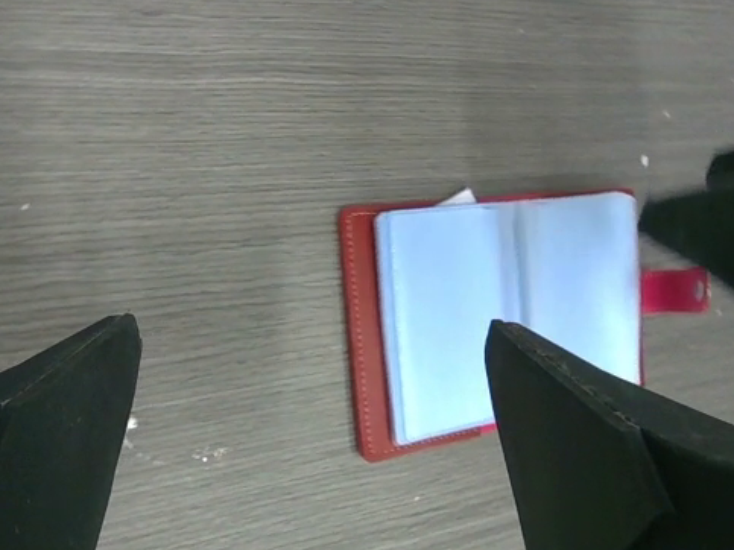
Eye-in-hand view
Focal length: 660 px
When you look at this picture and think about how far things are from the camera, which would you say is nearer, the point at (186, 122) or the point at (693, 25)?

point at (186, 122)

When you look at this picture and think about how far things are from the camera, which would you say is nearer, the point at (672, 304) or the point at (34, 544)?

point at (34, 544)

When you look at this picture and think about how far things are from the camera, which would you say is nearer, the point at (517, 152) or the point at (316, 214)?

point at (316, 214)

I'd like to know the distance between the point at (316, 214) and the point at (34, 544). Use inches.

7.1

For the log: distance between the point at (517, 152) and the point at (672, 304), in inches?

4.2

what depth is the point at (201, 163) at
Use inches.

9.4

